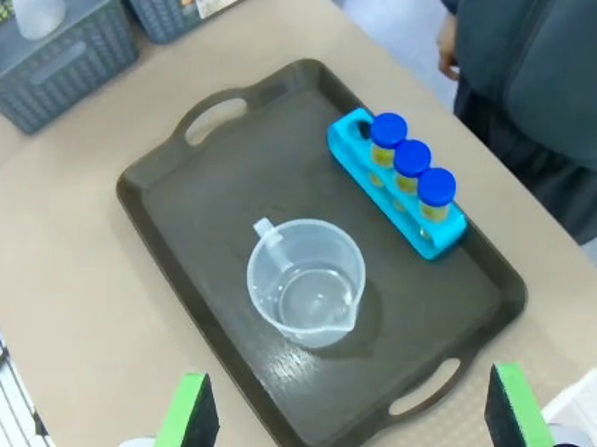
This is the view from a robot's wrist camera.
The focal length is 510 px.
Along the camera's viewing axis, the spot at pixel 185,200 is 57.3 centimeters out.
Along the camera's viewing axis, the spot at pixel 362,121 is 52.7 centimeters out.
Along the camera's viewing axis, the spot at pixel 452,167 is 56.0 centimeters out.
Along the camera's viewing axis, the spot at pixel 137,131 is 62.2 centimeters out.
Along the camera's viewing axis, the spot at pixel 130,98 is 64.5 centimeters out.
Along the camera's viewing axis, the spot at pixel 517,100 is 52.4 centimeters out.
